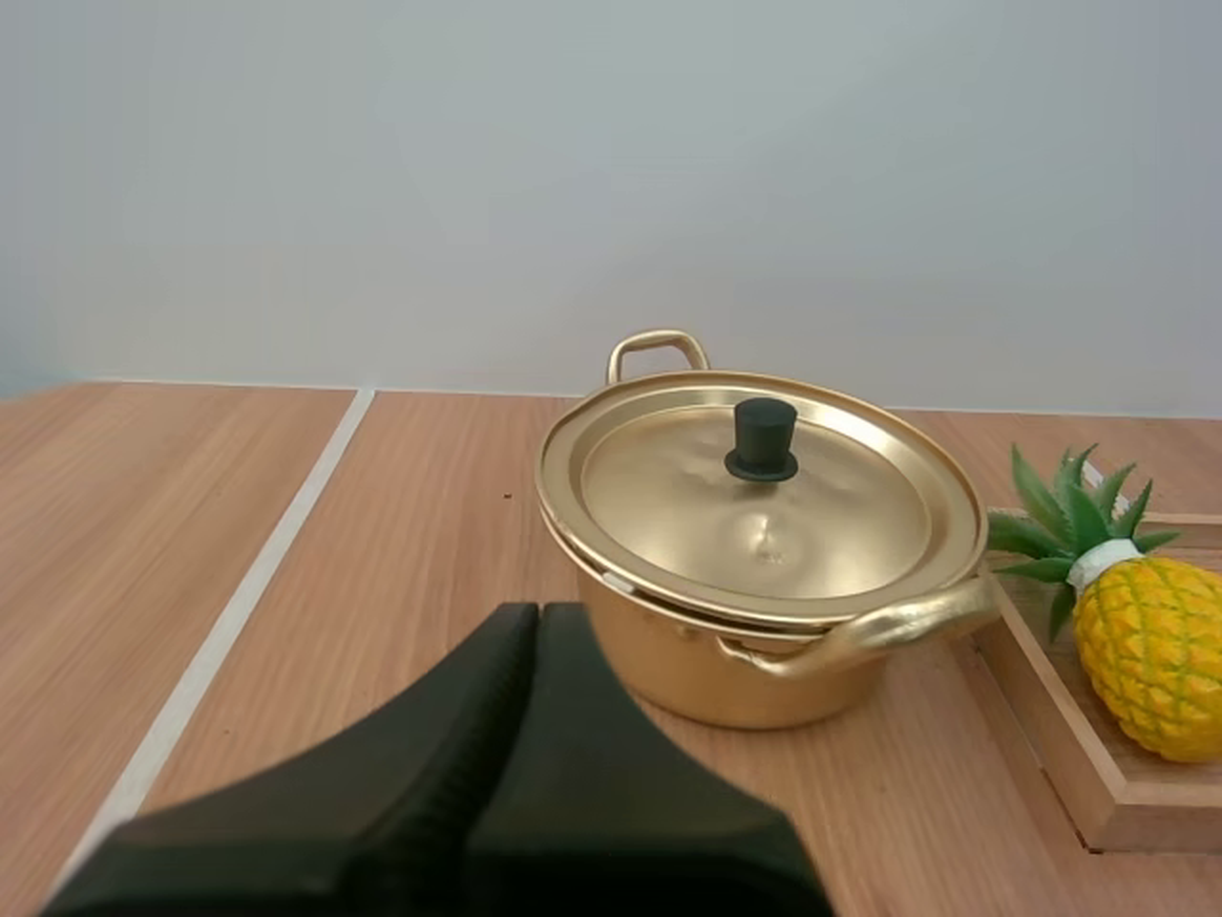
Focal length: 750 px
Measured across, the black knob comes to 0.02 m.
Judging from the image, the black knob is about 0.03 m long.
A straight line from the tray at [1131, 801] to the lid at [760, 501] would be 0.15 m long.
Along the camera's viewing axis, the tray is 0.23 m out.
